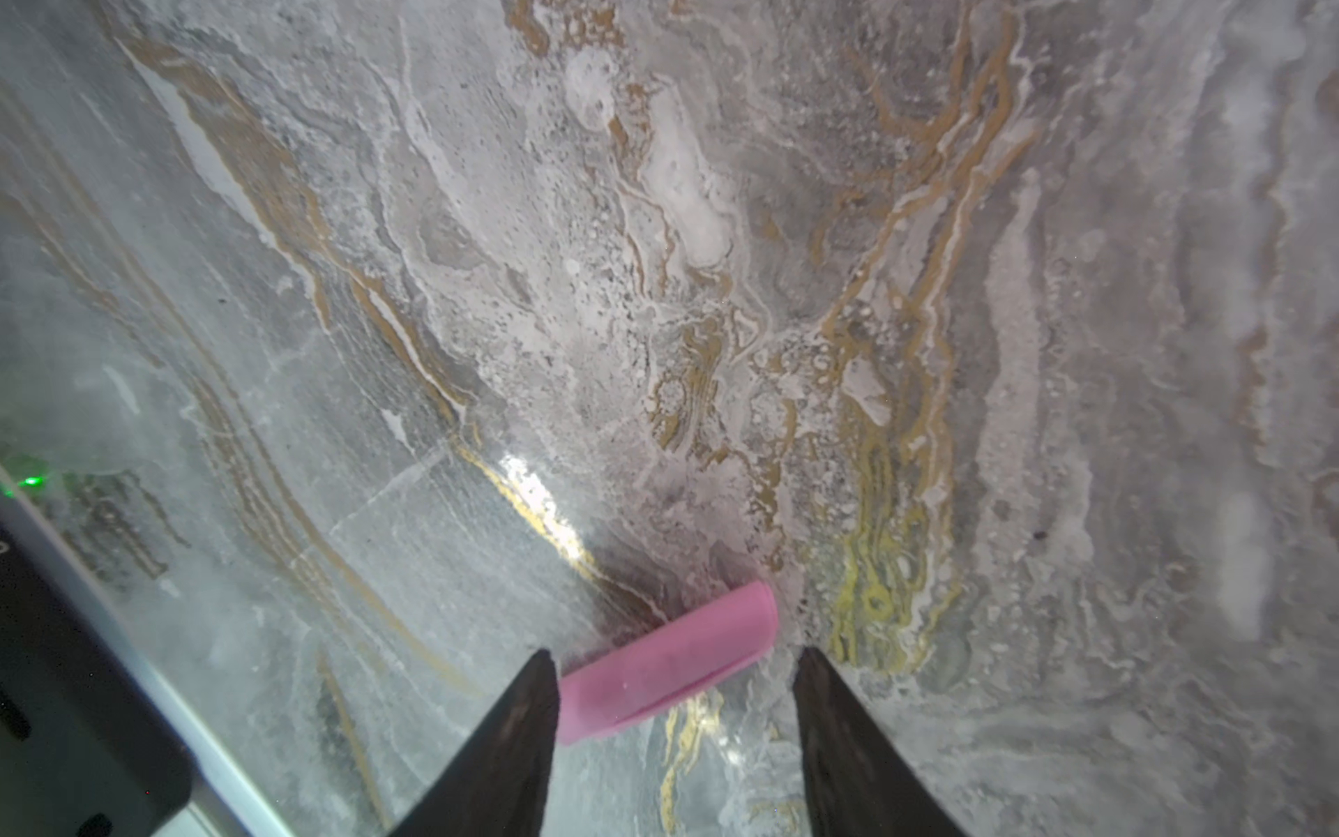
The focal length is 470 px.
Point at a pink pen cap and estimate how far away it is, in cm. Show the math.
Pixel: (648, 675)
Endpoints: (648, 634), (682, 701)
Apparent size = sqrt((682 - 648)^2 + (701 - 634)^2) = 75 px
Actual size: about 1.7 cm
Depth = focal length * actual size / apparent size = 470 * 1.7 / 75 = 10.7 cm
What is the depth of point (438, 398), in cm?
11.6
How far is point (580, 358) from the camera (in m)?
0.114
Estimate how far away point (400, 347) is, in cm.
11.5
